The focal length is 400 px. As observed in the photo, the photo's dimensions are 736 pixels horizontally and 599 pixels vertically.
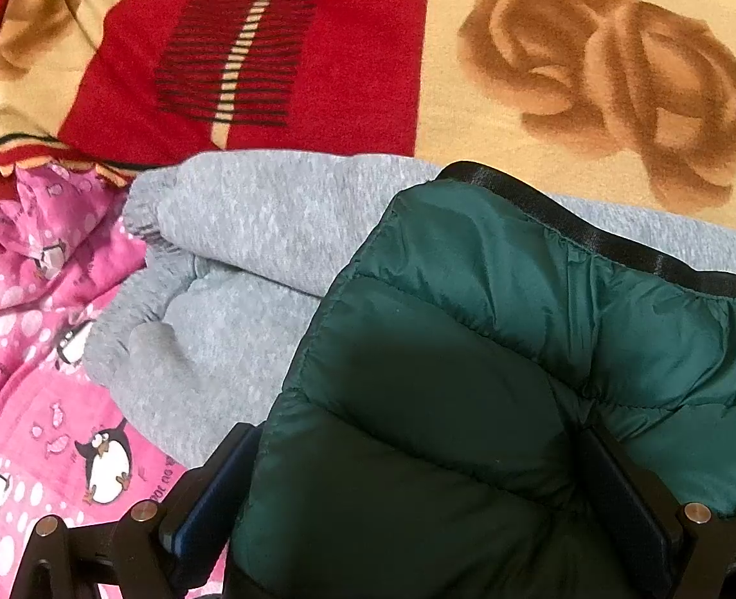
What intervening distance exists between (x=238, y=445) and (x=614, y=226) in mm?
197

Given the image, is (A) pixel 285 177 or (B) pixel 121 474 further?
(A) pixel 285 177

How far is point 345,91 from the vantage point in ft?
0.768

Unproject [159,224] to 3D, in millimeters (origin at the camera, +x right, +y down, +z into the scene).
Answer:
(-128, -47, 215)

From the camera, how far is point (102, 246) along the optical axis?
0.867 feet

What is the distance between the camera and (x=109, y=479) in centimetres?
14.8

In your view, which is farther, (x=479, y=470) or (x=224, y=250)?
(x=224, y=250)

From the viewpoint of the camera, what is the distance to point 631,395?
107mm

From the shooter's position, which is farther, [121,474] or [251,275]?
[251,275]

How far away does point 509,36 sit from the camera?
19.9 centimetres

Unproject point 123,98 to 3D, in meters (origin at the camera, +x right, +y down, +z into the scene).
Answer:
(-0.187, -0.150, 0.227)

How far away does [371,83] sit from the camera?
230mm

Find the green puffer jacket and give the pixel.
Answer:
[490,420]

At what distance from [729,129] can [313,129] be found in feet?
0.911

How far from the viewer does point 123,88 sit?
0.225 metres

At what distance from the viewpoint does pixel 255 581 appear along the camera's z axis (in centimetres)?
6.7

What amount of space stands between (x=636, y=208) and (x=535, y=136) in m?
0.074

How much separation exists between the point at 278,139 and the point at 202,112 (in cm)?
6.6
